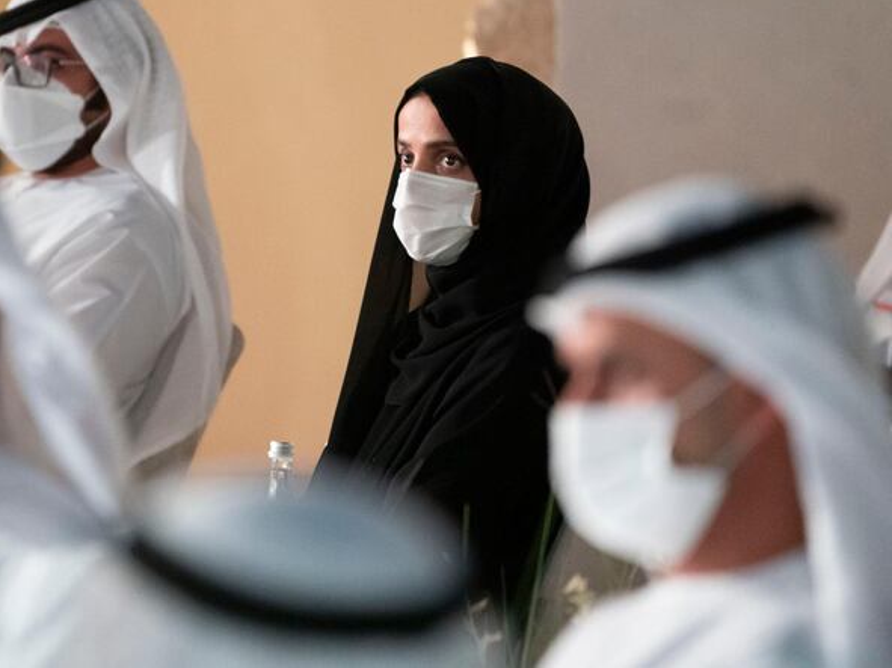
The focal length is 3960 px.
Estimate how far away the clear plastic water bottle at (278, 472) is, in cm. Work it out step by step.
Opposite edges: (274, 439), (276, 497)
Physical size ≈ 11.3 cm
Size in the image = √((276 - 274)² + (497 - 439)²) = 58 px
Distance from the camera = focal length × physical size / size in the image = 3960 × 11.3 / 58 = 771.5 cm
